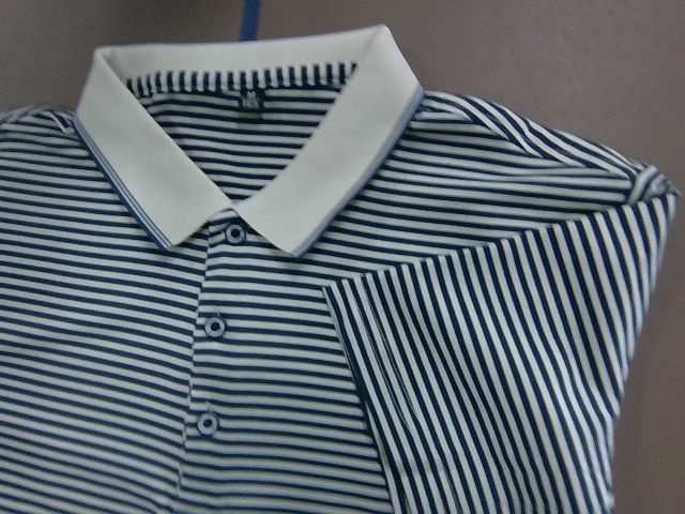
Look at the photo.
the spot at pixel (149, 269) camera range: 27 cm
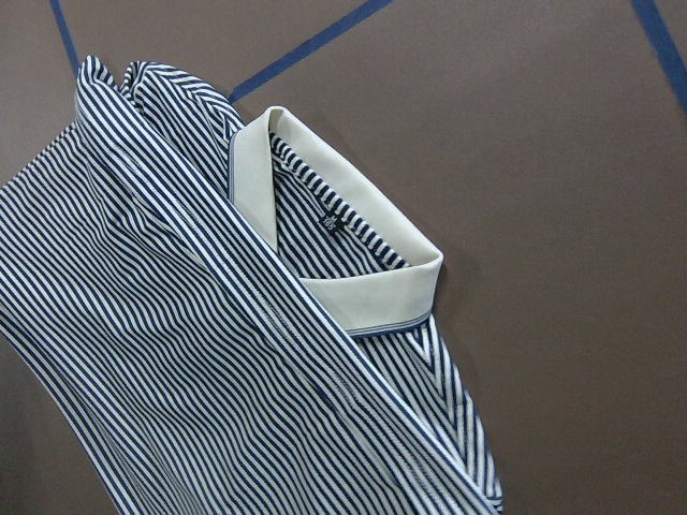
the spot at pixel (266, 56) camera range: 36 cm
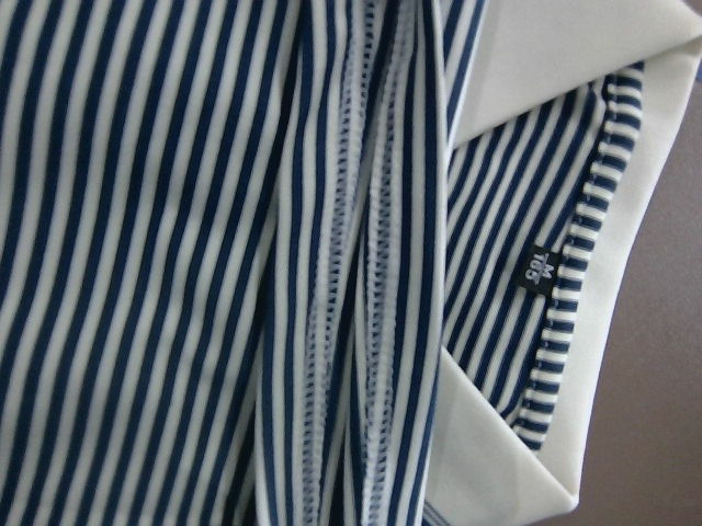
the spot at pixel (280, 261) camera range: 13 cm
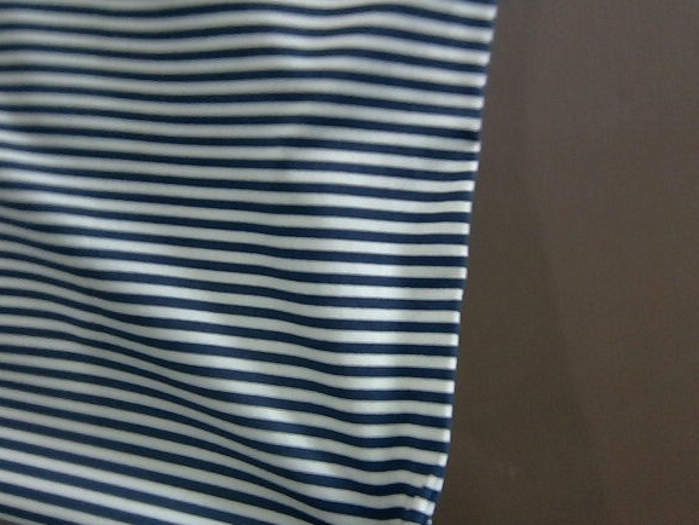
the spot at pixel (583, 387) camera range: 18 cm
